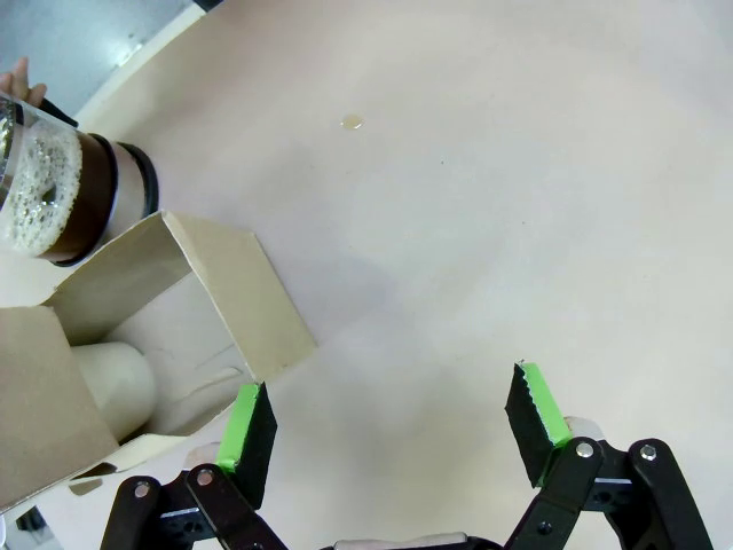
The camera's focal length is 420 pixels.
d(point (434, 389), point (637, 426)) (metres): 0.136
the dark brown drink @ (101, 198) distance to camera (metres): 0.224
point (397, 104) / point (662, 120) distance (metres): 0.184
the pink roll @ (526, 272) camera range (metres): Not in this picture.
